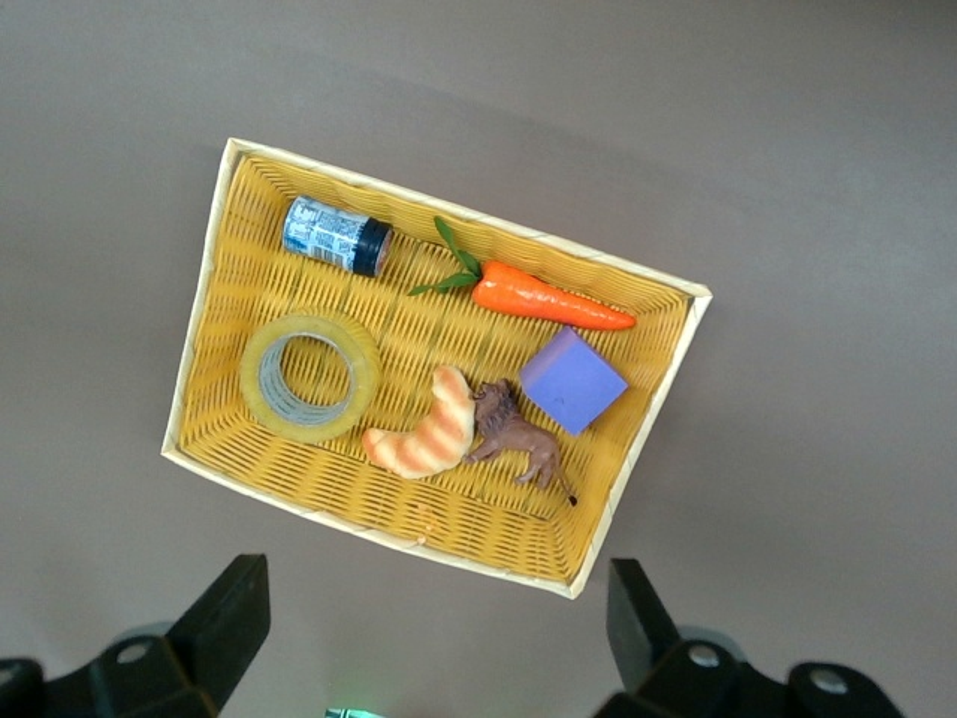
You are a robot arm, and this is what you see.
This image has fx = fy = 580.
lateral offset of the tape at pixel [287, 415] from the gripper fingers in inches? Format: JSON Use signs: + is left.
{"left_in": 6.1}

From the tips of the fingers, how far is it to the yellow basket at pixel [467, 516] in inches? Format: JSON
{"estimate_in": 15.2}

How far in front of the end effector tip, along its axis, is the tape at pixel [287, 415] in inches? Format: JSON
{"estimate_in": 13.5}

